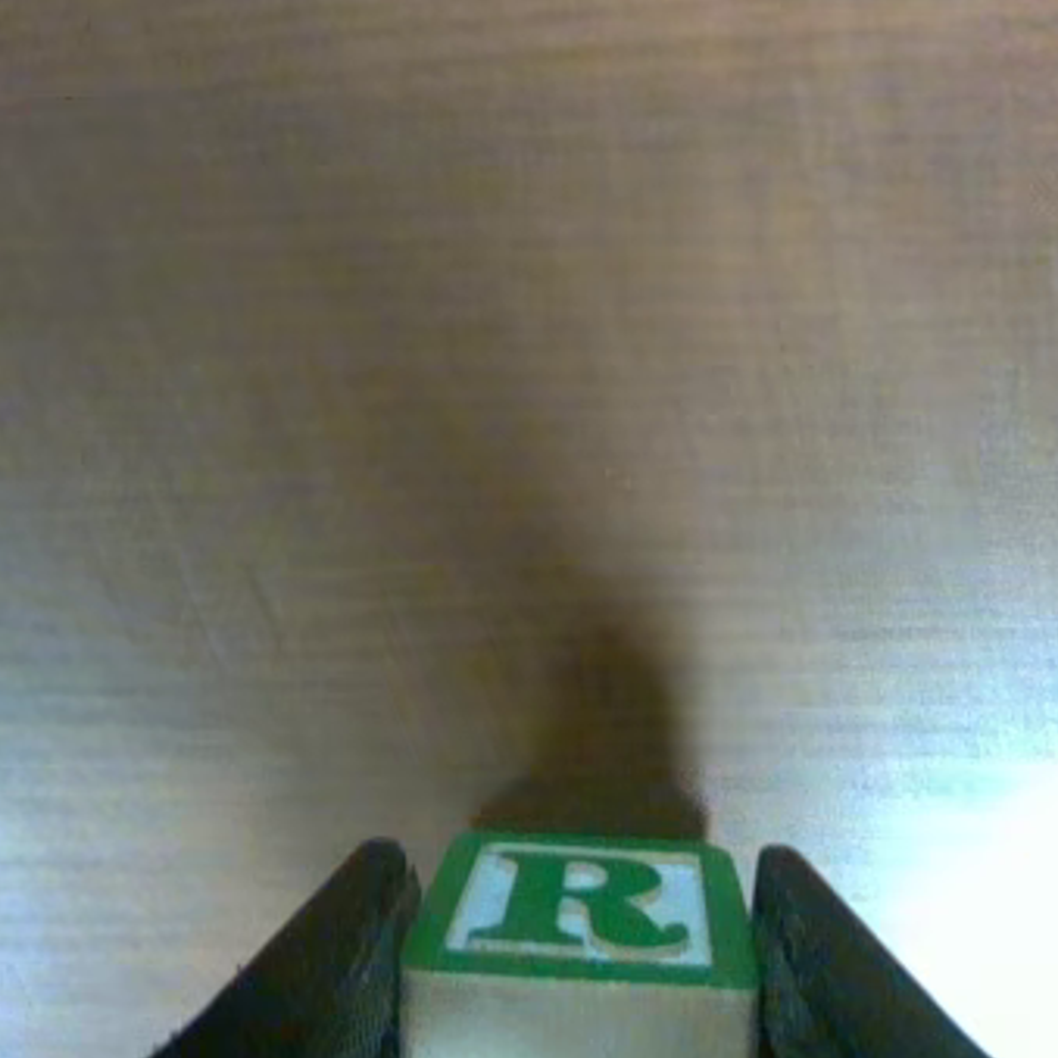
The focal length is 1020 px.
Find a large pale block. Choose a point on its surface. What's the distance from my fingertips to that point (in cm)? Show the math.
Where the fingertips would meet: pixel (569, 896), depth ≈ 9.5 cm
Large pale block: pixel (575, 962), depth ≈ 7.8 cm
Forward = object depth - fingertip depth = 7.8 - 9.5 = -1.7 cm
Right of the fingertips ≈ 0.1 cm
Down from the fingertips ≈ -0.1 cm
Straight-line distance = sqrt(forward^2 + right^2 + down^2) = sqrt((-1.7)^2 + 0.1^2 + (-0.1)^2) = 1.7 cm
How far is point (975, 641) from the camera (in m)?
0.106
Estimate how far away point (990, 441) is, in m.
0.102
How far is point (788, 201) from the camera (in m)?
0.097
